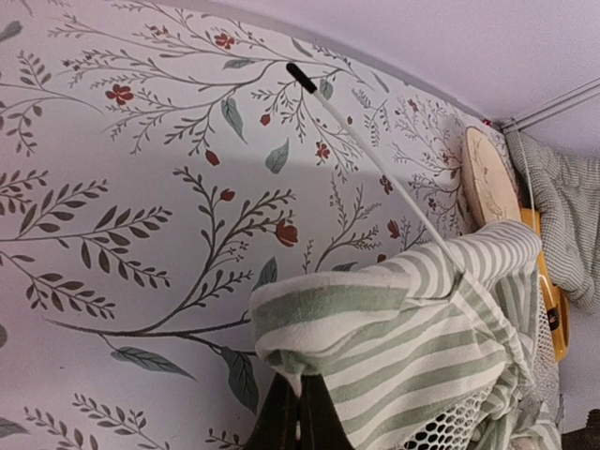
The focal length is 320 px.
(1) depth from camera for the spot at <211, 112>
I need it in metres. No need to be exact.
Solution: 0.18 m
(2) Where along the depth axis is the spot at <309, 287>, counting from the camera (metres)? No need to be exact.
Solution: 0.09 m
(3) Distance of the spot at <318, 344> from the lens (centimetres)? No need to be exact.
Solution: 8 cm
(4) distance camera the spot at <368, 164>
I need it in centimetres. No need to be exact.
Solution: 26 cm
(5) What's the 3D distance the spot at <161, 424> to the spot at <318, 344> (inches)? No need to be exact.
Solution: 4 in
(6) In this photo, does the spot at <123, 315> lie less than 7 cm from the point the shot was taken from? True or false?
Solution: false
